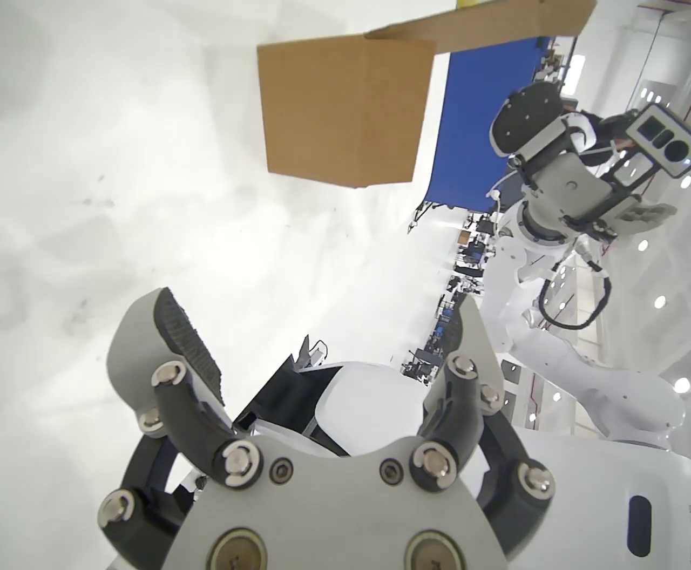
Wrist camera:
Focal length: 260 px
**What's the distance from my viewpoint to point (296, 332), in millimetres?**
327 mm

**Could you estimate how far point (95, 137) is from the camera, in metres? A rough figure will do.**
0.11 m

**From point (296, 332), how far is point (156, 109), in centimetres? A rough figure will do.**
25 cm

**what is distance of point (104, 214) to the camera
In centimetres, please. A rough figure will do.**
12 cm

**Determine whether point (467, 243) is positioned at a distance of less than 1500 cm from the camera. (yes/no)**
yes

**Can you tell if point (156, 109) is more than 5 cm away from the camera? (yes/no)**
yes

